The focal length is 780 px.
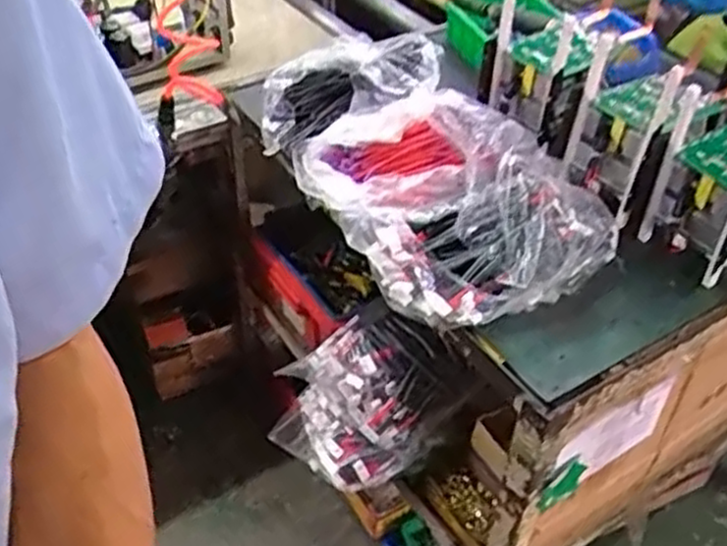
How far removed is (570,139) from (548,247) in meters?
0.21

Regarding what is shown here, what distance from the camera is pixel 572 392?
33.34 inches

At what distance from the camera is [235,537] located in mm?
1508

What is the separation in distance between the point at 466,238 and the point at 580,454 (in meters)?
0.29

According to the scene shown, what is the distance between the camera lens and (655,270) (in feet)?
3.31

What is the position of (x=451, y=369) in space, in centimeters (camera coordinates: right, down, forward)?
(13.2, 14.5, 116.9)

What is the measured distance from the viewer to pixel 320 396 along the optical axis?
118.4 centimetres

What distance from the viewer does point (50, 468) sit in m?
0.39

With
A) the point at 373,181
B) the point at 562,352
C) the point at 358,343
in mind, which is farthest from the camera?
the point at 358,343

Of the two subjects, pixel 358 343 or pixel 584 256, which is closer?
pixel 584 256

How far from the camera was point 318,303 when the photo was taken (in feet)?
4.24

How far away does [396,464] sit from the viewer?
113.2 centimetres

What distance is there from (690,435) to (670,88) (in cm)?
51.8

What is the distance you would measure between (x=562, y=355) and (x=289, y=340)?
2.140 feet

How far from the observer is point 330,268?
1.38 meters

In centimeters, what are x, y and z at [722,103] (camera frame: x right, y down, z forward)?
(41.8, -19.7, 90.7)

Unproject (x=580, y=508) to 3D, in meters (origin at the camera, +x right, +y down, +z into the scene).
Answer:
(0.289, 0.314, 1.040)

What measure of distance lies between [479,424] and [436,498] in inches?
5.14

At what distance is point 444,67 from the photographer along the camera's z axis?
3.894 ft

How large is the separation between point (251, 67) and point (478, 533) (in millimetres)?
830

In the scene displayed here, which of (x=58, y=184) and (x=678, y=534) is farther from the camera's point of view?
(x=678, y=534)

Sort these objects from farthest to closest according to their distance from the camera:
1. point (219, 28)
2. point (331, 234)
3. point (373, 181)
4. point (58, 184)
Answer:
1. point (331, 234)
2. point (219, 28)
3. point (373, 181)
4. point (58, 184)

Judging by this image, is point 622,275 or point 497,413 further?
point 497,413
